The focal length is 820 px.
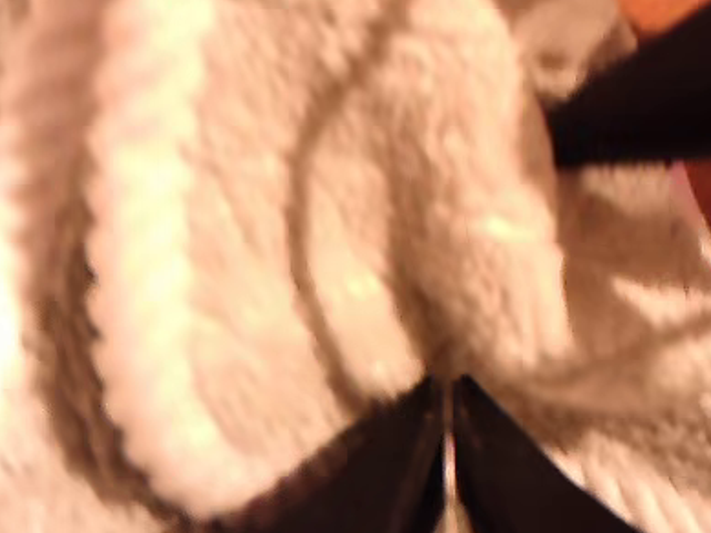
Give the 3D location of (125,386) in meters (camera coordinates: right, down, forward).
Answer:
(-0.028, 0.014, 0.104)

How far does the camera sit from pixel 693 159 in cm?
13.3

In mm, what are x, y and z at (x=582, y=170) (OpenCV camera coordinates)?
(40, -17, 142)

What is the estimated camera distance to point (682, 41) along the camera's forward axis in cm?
11.8

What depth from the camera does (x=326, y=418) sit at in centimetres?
11.3

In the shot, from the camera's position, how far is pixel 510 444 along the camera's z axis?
0.345 feet

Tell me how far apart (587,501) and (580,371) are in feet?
0.121

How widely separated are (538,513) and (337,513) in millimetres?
21

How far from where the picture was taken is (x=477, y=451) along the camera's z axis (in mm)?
104

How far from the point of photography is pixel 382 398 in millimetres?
119

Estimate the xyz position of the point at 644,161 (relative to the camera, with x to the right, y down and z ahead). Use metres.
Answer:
(0.048, -0.018, 0.135)

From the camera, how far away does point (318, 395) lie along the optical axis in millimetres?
113

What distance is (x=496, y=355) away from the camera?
4.85 inches

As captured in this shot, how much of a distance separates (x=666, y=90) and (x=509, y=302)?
4.0 centimetres

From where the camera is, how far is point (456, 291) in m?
0.120
